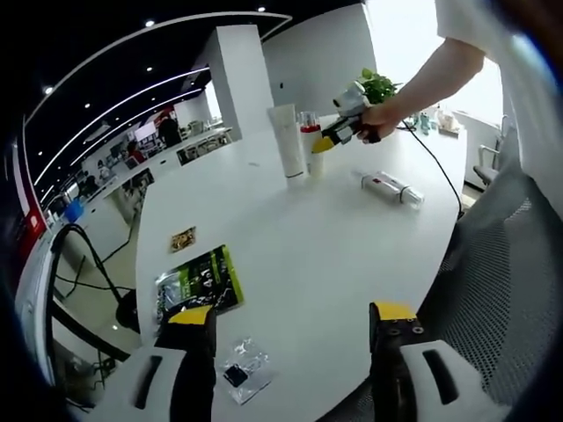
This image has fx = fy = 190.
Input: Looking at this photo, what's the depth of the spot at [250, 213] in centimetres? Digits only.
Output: 37.3
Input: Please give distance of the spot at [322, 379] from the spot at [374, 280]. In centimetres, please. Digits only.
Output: 13.3
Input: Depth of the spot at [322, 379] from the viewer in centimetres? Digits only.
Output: 12.8
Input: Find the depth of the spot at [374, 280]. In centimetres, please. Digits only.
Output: 20.6
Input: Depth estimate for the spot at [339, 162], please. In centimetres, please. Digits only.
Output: 50.2
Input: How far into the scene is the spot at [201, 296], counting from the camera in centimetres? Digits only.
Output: 22.5
